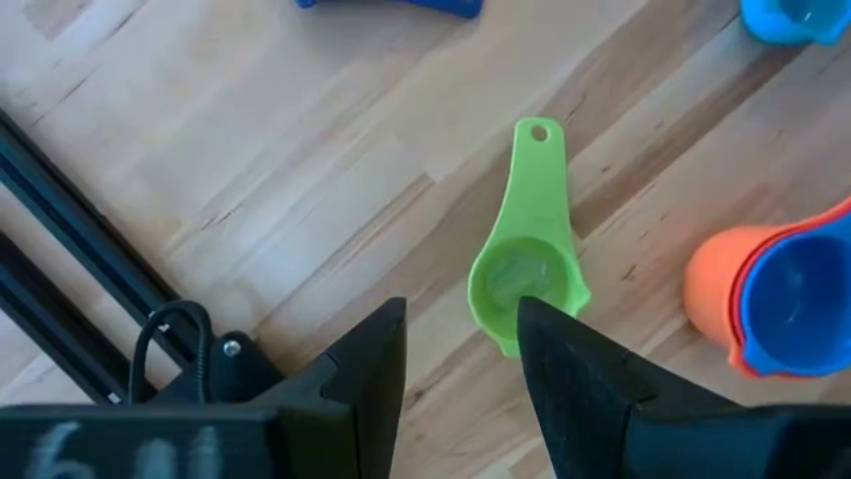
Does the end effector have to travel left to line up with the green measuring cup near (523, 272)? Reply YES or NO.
NO
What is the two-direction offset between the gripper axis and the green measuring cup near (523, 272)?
right by 0.049 m and down by 0.055 m
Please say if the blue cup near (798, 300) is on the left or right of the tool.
right
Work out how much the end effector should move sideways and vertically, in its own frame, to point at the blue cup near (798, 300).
right by 0.203 m and down by 0.060 m
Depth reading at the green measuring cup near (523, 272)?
~0.274 m
